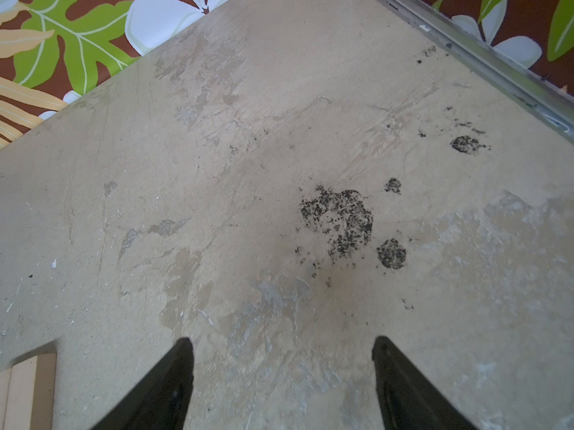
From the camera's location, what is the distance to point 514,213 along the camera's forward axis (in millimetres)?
158

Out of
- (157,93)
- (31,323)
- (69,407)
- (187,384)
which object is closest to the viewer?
(187,384)

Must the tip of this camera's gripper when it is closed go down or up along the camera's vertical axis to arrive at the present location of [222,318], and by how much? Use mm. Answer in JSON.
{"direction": "down", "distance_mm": 21}

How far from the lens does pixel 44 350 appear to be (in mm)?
203

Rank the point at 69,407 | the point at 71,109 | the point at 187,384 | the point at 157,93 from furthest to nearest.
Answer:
the point at 71,109, the point at 157,93, the point at 69,407, the point at 187,384

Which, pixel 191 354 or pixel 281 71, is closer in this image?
pixel 191 354

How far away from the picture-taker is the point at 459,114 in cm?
19.1

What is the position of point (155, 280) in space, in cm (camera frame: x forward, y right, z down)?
(20.2, -11.1, 5.1)

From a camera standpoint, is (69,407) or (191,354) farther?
(69,407)

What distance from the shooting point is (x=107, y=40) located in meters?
0.328

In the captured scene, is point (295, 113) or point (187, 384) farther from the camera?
point (295, 113)

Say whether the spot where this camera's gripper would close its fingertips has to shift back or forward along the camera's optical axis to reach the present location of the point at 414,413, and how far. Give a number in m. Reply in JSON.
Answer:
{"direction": "back", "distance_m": 0.028}

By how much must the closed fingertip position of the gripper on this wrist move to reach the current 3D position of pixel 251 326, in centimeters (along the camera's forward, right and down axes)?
(7.6, -2.2, 2.4)

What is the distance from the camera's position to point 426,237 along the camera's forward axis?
165 millimetres

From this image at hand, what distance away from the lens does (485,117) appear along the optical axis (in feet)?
0.607

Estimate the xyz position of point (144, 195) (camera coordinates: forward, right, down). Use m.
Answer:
(0.237, -0.142, -0.018)

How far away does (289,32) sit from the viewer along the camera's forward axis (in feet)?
0.902

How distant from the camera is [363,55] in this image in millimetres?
236

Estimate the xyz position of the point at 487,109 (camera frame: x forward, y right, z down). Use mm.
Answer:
(187, 152, -75)

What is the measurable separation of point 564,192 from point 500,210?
0.038m

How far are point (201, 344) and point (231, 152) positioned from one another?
0.155m

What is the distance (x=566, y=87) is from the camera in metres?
0.223

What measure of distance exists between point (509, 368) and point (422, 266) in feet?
0.202

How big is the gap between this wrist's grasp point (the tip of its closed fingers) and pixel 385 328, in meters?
0.088

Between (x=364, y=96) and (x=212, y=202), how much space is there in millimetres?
162

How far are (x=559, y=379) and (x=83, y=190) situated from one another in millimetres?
402

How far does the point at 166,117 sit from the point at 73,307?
0.652 ft
